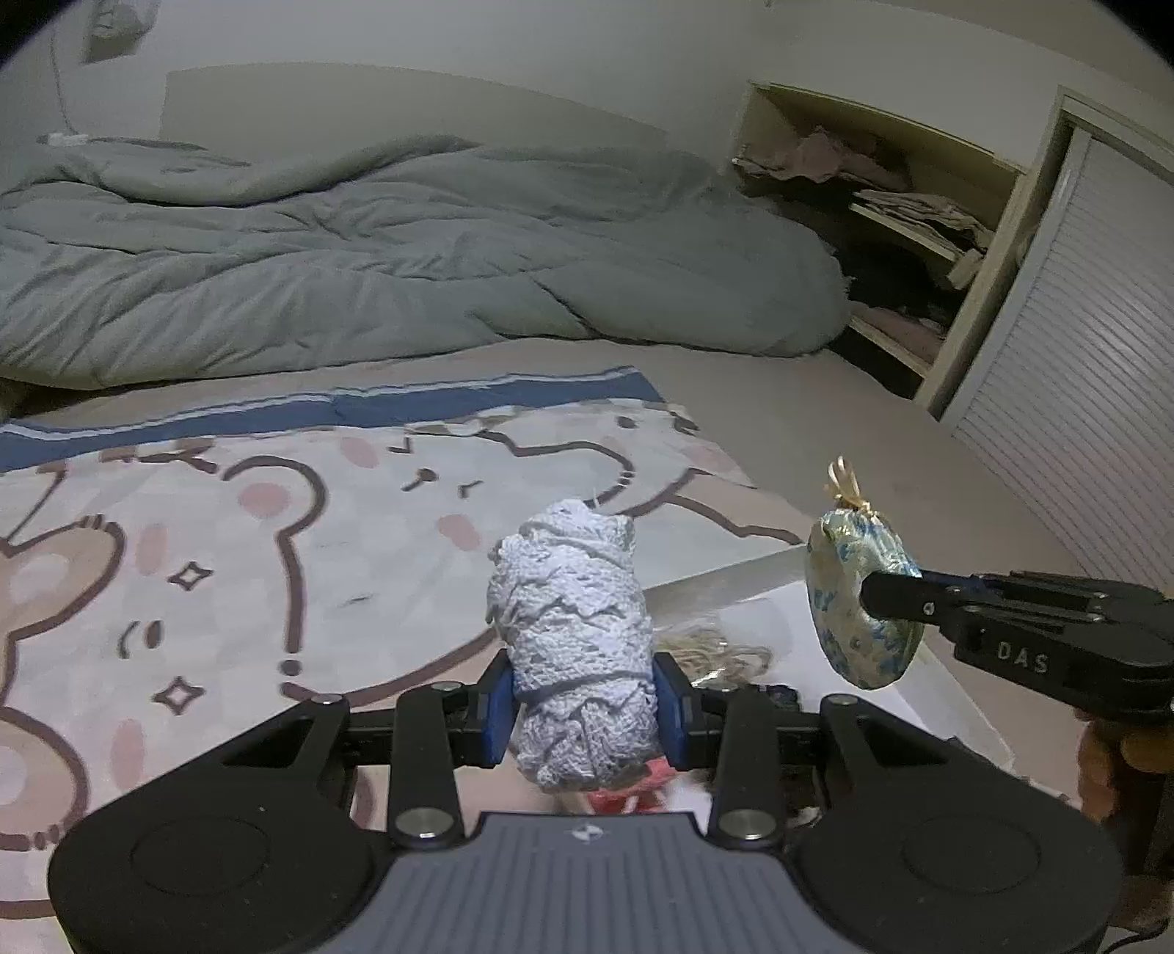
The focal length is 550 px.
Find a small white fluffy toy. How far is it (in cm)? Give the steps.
Position in the image: (569, 610)
Edge pixels: (510, 657), (652, 631)
Size in pixels = sqrt((652 - 510)^2 + (657 - 631)^2) = 144 px
Real size: about 3.6 cm
Distance = focal length * real size / size in pixels = 550 * 3.6 / 144 = 13.8 cm
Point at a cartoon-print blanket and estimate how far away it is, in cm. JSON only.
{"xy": [185, 588], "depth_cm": 31.8}
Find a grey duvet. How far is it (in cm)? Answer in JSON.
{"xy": [360, 246], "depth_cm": 66.6}
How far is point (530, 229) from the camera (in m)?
0.766
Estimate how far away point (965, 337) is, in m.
0.860
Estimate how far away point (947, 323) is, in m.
1.010
